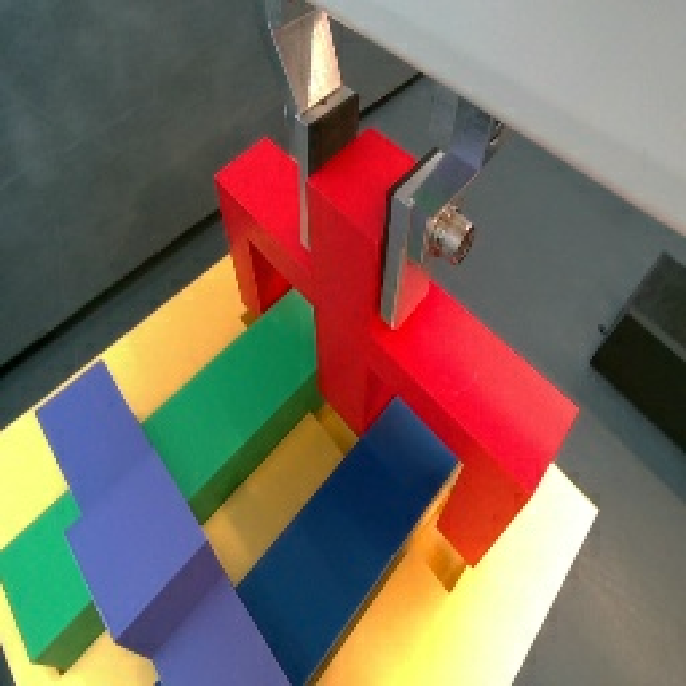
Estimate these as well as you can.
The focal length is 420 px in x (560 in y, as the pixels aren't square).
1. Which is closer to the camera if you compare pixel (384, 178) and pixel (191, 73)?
Pixel (384, 178)
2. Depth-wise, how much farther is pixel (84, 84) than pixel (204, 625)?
15.0 cm
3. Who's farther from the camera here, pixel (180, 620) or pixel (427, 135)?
Pixel (427, 135)
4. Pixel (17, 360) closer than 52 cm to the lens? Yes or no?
Yes
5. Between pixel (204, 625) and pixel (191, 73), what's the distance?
30.8 cm
